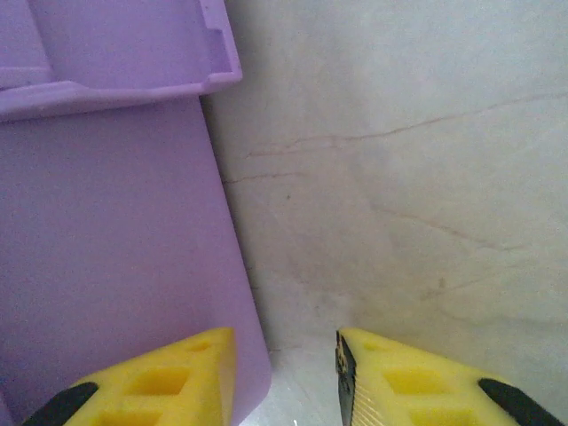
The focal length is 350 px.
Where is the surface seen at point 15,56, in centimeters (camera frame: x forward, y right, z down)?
(6.4, -4.9, -2.9)

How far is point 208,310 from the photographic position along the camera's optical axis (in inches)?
3.85

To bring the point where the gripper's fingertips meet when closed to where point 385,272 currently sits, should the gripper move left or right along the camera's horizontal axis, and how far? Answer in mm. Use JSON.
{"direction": "right", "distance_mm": 23}

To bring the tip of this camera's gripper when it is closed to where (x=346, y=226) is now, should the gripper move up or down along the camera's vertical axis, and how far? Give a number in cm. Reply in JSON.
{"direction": "up", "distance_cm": 3.2}

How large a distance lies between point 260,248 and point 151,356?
46mm

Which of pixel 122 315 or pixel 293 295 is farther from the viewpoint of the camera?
pixel 293 295

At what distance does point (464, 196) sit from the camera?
0.211 feet

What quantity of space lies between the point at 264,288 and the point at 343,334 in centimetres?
3.7

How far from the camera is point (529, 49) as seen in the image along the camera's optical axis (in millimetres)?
52

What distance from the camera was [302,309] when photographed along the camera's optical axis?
0.345 feet

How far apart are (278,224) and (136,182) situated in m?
0.040

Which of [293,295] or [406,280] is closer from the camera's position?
[406,280]

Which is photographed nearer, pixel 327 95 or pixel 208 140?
pixel 327 95

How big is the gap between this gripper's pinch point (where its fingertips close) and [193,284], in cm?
3.0

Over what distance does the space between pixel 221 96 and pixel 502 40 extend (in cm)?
6.9

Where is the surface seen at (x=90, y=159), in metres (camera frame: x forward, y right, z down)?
(0.074, -0.040, -0.012)

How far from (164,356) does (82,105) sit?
53mm

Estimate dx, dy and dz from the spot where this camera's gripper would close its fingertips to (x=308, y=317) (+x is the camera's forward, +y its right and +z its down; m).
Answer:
(0.012, 0.007, -0.004)

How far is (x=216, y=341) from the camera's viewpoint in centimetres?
8.0

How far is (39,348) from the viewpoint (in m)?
0.068

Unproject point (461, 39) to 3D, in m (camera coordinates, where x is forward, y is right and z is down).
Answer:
(0.057, 0.030, -0.029)

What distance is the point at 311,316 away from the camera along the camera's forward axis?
0.339 feet

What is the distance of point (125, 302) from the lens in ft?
0.262

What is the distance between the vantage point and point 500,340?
68mm

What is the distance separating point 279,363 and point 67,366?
0.231 feet
